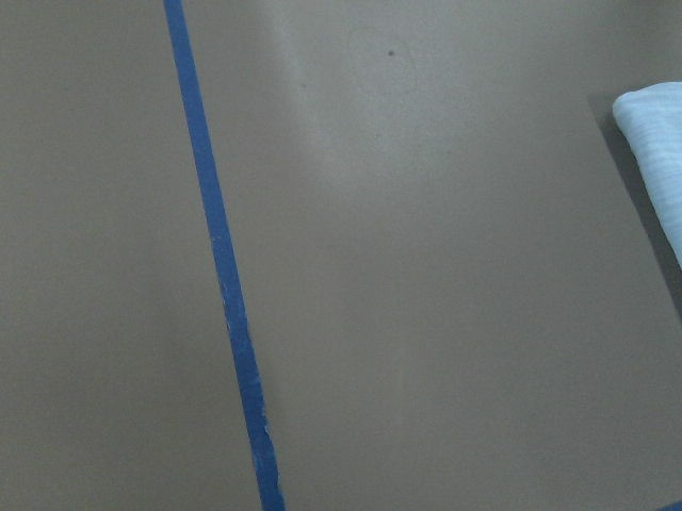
<question>Let me know whether the surface at (x=621, y=194) is farther from the camera than 30 inches. Return a boolean.</question>
<answer>false</answer>
<question>please estimate depth for the surface at (x=542, y=315)
(Unit: inches)</question>
<answer>~10.4 inches</answer>
<question>Between the surface at (x=109, y=182) and the surface at (x=621, y=194), how far is it, in inches?</question>
<answer>~11.3 inches</answer>
<question>From where this photo was taken, how far away is the surface at (x=109, y=182), in inches?</question>
<answer>~9.8 inches</answer>
<question>What distance separates the surface at (x=519, y=127) from the camera, in inches?</question>
<answer>~11.6 inches</answer>
<question>What's the distance from my viewpoint to the surface at (x=676, y=112), in inches?</question>
<answer>~11.7 inches</answer>
